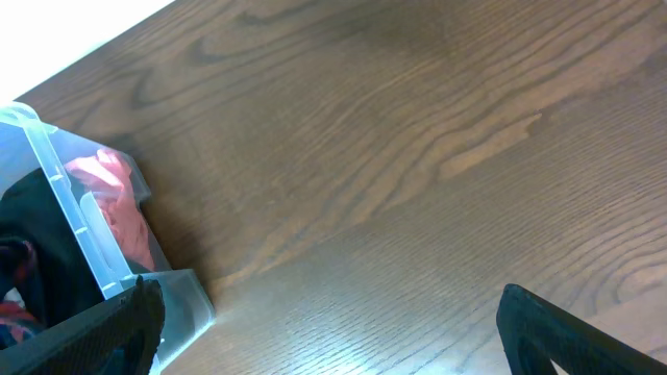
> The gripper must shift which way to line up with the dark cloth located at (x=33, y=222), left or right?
left
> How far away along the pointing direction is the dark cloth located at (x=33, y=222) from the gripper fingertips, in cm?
20.5 centimetres
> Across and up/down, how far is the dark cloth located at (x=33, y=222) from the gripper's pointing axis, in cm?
left: 28.8 centimetres, down: 9.5 centimetres
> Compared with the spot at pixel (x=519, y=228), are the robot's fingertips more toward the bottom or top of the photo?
bottom
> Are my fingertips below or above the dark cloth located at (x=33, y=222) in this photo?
below
